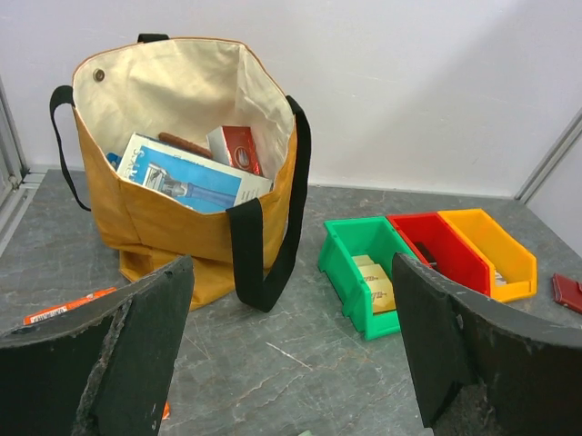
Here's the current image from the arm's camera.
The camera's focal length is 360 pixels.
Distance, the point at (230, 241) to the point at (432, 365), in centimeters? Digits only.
28.7
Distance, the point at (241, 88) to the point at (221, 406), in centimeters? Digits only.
39.6
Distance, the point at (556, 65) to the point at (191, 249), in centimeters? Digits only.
84.0
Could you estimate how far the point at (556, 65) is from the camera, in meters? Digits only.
0.750
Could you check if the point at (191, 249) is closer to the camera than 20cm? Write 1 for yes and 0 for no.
0
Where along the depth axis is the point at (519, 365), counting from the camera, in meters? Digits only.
0.065
